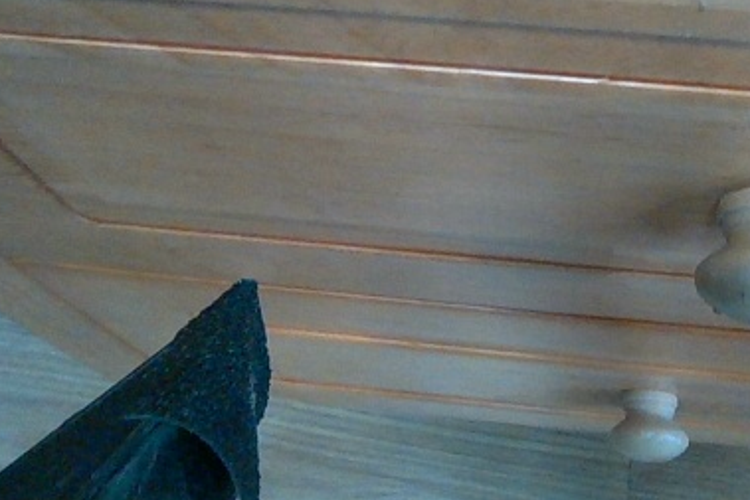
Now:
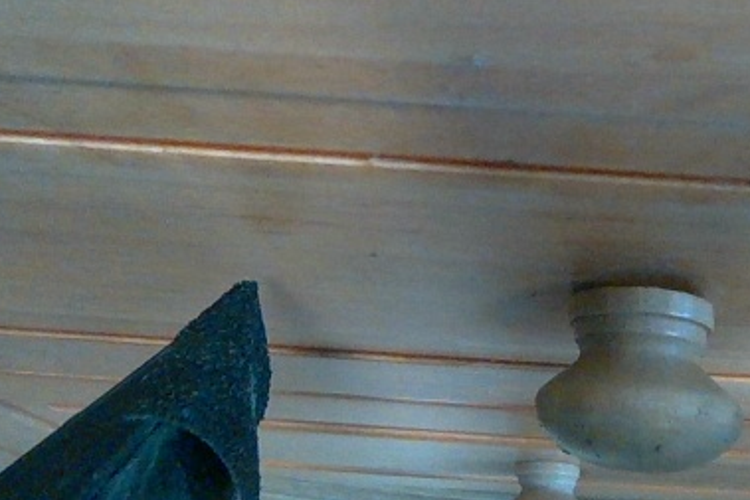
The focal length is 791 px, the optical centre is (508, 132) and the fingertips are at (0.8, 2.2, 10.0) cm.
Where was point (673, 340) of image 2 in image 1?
out of view
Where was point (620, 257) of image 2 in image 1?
out of view
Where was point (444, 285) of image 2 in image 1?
[619, 189]
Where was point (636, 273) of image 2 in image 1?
out of view
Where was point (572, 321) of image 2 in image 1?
[721, 217]
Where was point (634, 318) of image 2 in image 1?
out of view
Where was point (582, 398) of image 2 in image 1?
[728, 265]
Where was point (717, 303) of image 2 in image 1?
out of view
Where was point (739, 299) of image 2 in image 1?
out of view
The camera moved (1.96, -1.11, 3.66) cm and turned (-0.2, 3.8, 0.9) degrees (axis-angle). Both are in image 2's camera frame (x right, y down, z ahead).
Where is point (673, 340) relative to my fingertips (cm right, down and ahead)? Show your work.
In image 1: out of view, so can't triangulate
Estimated depth: about 9.5 cm
Right of the camera = (x - centre x) * depth / focal length = (673 - 508) * 9.5 / 791 = 2.0 cm
Down from the camera = (y - centre y) * depth / focal length = (340 - 132) * 9.5 / 791 = 2.5 cm
Offset = (right, down, depth) - fingertips = (2.0, 2.5, 9.5) - (0.8, 2.2, 10.0) = (1.2, 0.3, -0.5) cm
Between the fingers? yes
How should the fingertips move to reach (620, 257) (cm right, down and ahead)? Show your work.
In image 1: out of view, so can't triangulate
Estimated depth: about 9.3 cm
Right of the camera = (x - centre x) * depth / focal length = (620 - 508) * 9.3 / 791 = 1.3 cm
Down from the camera = (y - centre y) * depth / focal length = (257 - 132) * 9.3 / 791 = 1.5 cm
Offset = (right, down, depth) - fingertips = (1.3, 1.5, 9.3) - (0.8, 2.2, 10.0) = (0.5, -0.7, -0.7) cm
Between the fingers? maybe
